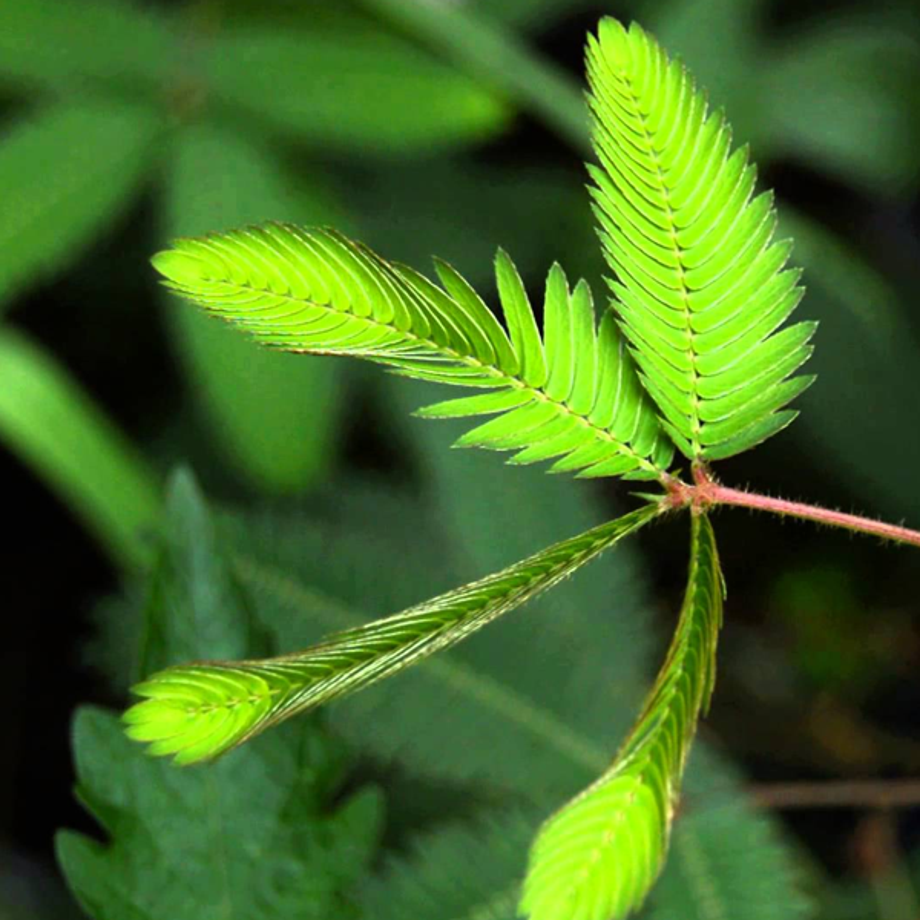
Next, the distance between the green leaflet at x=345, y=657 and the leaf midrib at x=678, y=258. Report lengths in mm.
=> 47 millimeters
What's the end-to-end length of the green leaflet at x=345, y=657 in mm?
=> 48 millimeters
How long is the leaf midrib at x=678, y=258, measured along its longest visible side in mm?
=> 36 millimeters
